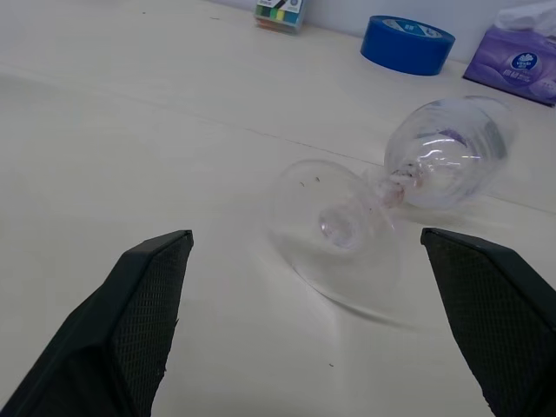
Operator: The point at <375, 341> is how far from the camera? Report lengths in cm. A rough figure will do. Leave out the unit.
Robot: 15
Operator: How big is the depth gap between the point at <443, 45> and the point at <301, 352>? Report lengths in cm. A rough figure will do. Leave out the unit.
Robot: 31
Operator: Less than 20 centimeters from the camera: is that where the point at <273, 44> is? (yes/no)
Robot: No
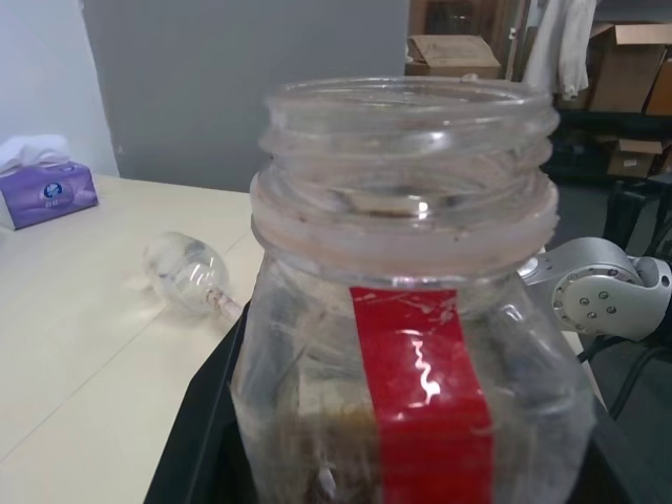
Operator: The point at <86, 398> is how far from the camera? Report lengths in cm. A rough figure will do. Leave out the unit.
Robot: 31
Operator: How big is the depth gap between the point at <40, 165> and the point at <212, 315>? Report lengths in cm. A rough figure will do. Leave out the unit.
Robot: 21
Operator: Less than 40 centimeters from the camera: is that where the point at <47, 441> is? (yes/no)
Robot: Yes
